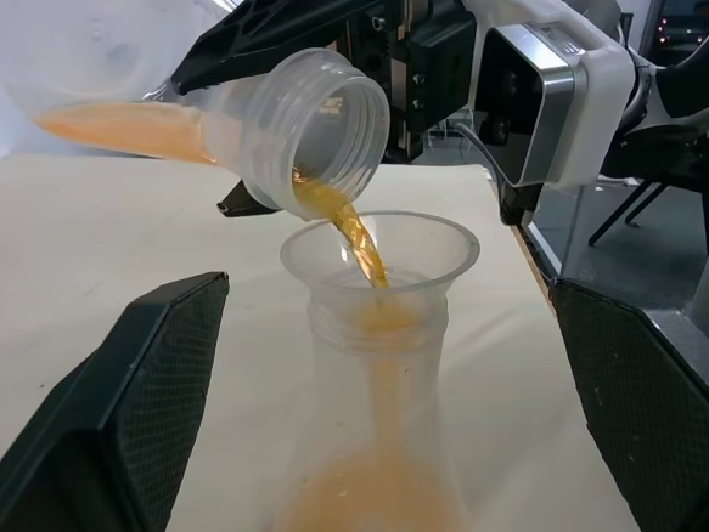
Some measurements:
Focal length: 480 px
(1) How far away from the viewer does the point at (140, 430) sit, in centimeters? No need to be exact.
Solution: The depth is 6 cm.
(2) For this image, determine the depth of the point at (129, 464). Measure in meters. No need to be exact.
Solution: That's 0.06 m.
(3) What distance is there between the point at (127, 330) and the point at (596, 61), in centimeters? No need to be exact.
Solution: Straight line: 12 cm.
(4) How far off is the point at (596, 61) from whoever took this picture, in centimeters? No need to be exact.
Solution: Roughly 12 cm.
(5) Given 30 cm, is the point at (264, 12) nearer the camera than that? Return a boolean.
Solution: True
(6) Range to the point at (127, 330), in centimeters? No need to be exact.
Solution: It's about 7 cm away.
